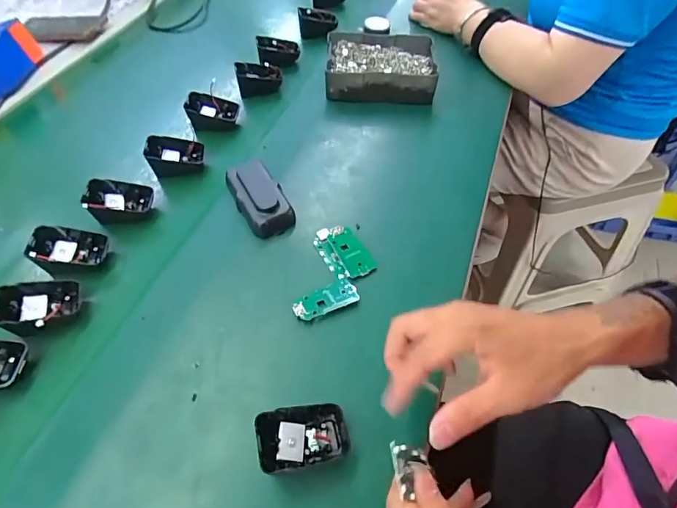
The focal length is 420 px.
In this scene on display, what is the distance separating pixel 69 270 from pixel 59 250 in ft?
0.08

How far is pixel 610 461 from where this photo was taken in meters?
0.43

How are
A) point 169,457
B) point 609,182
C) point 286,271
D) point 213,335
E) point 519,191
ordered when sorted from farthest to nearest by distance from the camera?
point 519,191 → point 609,182 → point 286,271 → point 213,335 → point 169,457

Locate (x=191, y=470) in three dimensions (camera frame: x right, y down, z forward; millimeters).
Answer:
(-116, 171, 337)

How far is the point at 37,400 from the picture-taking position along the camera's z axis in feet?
1.23

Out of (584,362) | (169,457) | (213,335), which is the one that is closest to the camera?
(584,362)

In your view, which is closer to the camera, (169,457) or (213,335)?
(169,457)

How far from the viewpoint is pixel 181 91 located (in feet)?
3.01

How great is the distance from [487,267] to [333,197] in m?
0.71

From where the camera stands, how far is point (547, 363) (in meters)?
0.27

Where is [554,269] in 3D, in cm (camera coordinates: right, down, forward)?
(67.5, 4.7, 131.4)

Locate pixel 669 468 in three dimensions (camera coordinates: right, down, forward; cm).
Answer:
(32.3, 20.9, 40.9)

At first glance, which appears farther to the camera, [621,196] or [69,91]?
[621,196]

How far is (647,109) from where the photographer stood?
69.5cm

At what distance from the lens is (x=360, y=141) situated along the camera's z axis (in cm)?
57.1

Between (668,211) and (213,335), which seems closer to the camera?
(213,335)

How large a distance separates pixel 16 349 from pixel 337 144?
1.350 ft

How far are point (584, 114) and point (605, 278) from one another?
539mm

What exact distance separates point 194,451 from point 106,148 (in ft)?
2.35

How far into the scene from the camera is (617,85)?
0.67m

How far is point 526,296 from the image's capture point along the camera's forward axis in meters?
1.05

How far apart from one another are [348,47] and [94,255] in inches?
18.42

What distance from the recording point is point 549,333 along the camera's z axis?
0.28 meters
